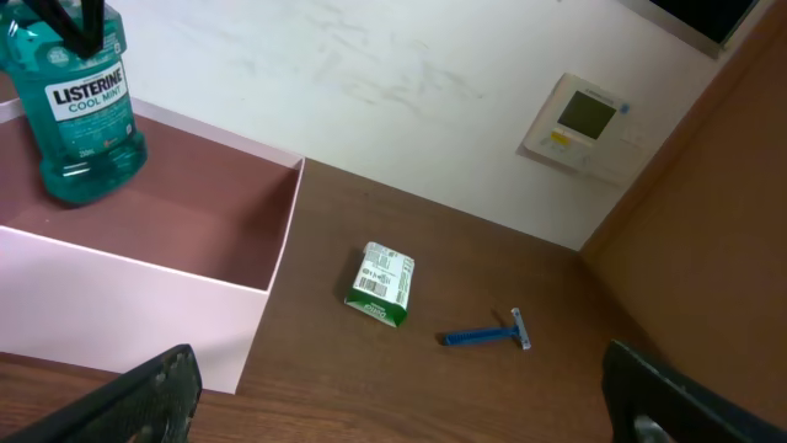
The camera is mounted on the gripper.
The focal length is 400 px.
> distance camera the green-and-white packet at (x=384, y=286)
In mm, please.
372 millimetres or so.
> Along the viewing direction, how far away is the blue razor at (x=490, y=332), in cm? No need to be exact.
41 centimetres or so.
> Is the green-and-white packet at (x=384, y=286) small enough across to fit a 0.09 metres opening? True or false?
True
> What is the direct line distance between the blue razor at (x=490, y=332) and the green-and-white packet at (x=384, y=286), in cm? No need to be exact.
roughly 13 centimetres
